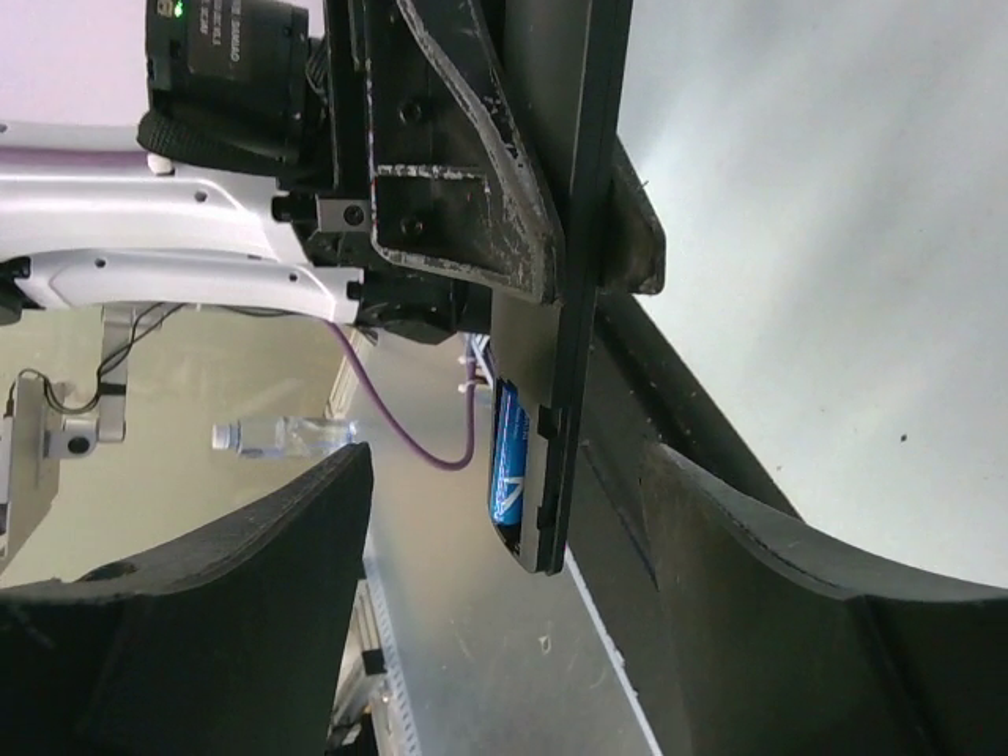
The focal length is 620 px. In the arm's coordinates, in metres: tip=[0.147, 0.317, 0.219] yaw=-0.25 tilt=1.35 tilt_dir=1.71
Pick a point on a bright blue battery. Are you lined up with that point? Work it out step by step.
Bright blue battery: at (512, 421)
Going straight down, the gripper lands at: (534, 453)
Offset right in the image ≈ -0.011 m
Offset up in the image ≈ 0.010 m
Image right, in the arm's axes = (cos(yaw), sin(yaw)) = (cos(-0.25), sin(-0.25)) = (0.969, -0.247)
Image up, in the arm's axes = (-sin(yaw), cos(yaw)) = (0.247, 0.969)
Move = offset right × image right + offset up × image up = -0.011 × (0.969, -0.247) + 0.010 × (0.247, 0.969) = (-0.008, 0.012) m
Target = tip + move = (0.147, 0.317) + (-0.008, 0.012) = (0.139, 0.329) m
Distance to move = √((-0.008)² + 0.012²) = 0.014 m
Lined up (within 0.02 m)? 0.014 < 0.02, so yes
